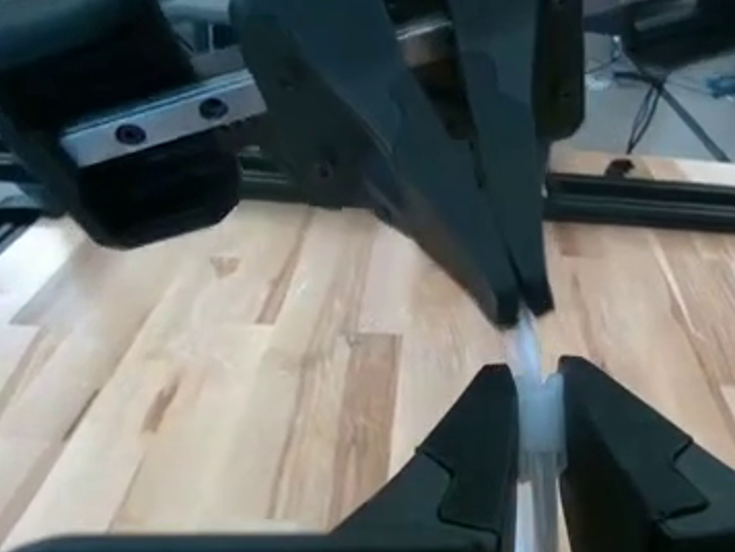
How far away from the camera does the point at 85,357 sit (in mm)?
461

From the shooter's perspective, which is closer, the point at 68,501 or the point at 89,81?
the point at 89,81

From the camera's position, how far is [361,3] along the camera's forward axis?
0.135 m

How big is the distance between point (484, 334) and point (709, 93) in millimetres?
3982

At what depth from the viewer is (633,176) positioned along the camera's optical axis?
0.696 m

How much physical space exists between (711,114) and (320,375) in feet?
12.177

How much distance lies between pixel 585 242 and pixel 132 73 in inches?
19.79

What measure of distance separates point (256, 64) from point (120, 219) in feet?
0.206

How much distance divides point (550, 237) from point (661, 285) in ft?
0.366

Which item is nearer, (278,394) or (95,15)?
(95,15)

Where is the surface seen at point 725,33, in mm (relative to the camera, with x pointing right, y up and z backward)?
(100, 68, -175)

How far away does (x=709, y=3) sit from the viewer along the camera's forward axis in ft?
0.566

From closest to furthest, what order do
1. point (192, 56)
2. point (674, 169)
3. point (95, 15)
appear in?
point (95, 15)
point (192, 56)
point (674, 169)

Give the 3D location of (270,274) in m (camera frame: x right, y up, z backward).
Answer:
(-0.073, 0.001, -0.545)

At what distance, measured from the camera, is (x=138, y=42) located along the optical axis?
158mm

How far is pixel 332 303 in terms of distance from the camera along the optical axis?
1.680 feet

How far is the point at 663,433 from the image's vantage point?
0.238 feet

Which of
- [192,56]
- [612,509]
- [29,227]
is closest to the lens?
[612,509]

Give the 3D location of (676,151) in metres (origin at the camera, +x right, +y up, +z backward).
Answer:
(1.472, 0.597, -3.026)

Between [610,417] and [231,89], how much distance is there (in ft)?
0.396

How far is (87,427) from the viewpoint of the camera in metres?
0.409

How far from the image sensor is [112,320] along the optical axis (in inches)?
19.50

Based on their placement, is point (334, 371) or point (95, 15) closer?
point (95, 15)
